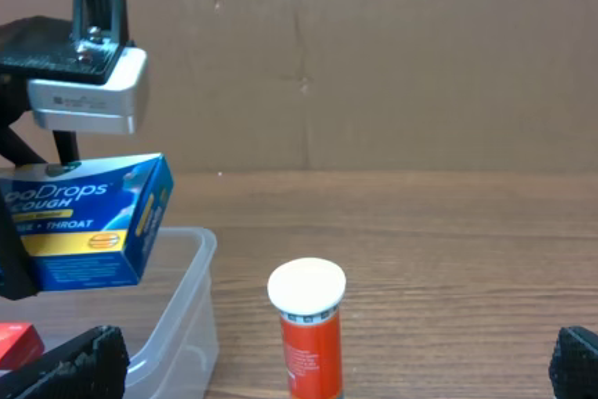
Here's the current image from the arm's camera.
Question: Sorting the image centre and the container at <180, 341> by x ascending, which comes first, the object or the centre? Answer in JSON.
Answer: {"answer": "the object"}

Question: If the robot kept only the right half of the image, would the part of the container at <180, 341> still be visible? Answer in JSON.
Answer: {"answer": "no"}

